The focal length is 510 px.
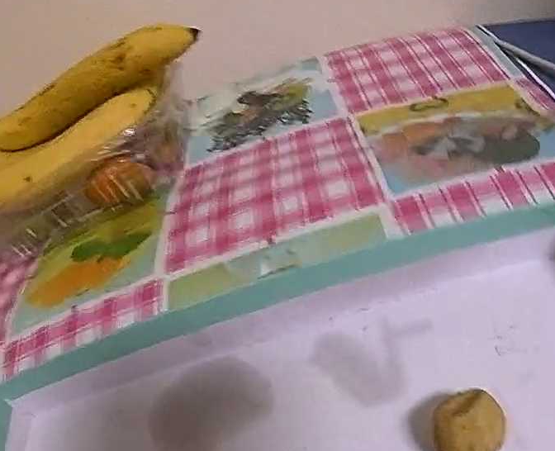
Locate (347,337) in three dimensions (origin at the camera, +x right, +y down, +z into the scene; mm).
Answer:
(28, 46, 201)

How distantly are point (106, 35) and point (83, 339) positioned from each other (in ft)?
0.965

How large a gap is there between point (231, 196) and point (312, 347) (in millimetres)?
128

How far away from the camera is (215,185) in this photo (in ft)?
1.064

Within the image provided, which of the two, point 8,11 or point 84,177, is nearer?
point 84,177

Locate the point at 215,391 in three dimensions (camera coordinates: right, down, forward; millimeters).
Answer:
(-27, 68, 204)

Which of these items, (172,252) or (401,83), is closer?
(172,252)

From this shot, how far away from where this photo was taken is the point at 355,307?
20.9 cm

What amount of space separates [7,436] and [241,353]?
13.0 centimetres

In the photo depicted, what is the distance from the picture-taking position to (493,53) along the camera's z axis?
365 millimetres

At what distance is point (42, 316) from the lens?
287mm

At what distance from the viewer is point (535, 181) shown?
230mm

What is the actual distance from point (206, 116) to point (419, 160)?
8.49 inches

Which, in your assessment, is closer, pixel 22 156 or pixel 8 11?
pixel 22 156

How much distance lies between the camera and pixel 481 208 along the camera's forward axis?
22.8cm

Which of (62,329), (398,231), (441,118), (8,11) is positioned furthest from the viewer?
(8,11)

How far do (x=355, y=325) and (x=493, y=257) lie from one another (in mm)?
65

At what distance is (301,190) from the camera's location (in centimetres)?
28.0

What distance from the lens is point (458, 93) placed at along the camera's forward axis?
33.5 centimetres

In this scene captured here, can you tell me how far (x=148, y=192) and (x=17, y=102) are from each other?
228 mm

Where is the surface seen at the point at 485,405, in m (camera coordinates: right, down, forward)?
(0.064, 0.054, 0.140)

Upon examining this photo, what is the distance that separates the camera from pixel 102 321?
0.853 ft

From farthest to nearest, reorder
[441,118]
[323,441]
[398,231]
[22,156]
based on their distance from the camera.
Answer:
[22,156], [441,118], [398,231], [323,441]
